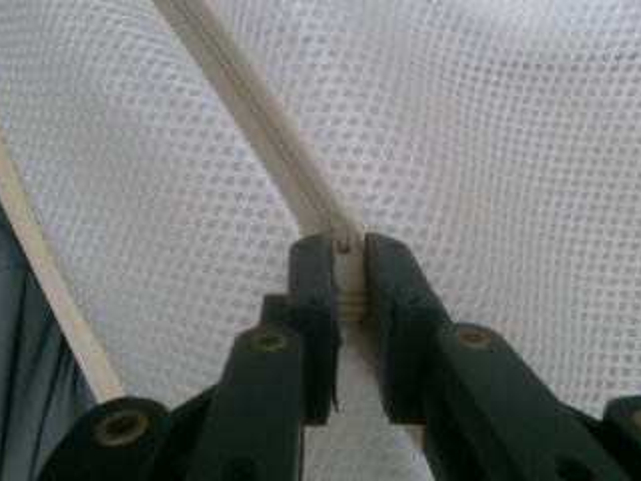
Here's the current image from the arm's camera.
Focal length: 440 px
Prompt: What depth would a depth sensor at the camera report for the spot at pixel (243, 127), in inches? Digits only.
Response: 5

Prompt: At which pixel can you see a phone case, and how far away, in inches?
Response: No phone case in view.

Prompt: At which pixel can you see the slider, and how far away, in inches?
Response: (343, 243), 4 inches

